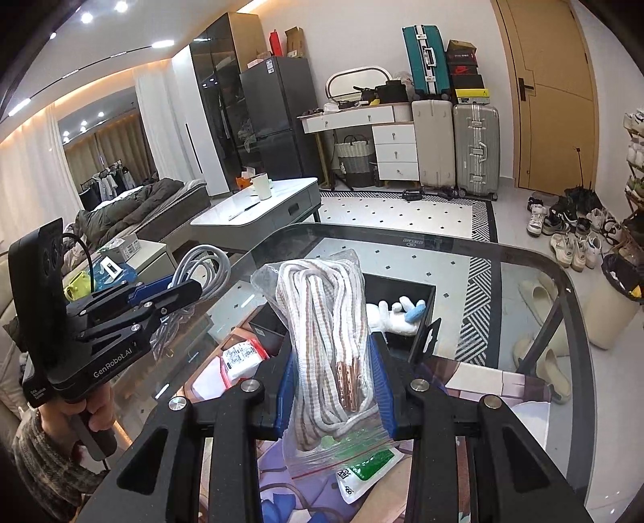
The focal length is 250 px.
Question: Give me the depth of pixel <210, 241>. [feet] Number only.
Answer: 3.9

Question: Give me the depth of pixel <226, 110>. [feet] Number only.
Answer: 7.0

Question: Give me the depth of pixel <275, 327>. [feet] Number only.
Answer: 1.0

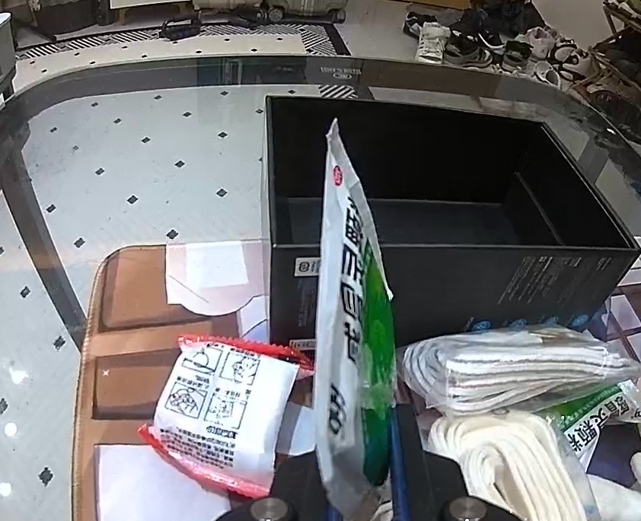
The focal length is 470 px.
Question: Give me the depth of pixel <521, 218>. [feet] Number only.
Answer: 0.9

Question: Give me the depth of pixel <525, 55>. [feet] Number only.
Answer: 5.4

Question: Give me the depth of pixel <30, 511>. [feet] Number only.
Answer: 0.5

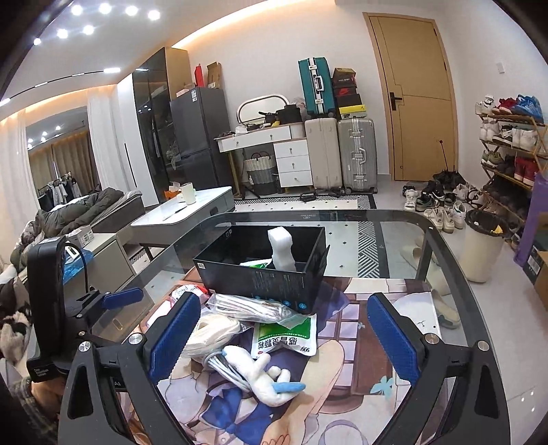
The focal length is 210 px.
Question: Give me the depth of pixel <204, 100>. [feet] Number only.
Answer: 6.1

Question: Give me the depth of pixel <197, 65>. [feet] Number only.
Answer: 6.5

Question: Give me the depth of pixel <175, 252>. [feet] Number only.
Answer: 1.7

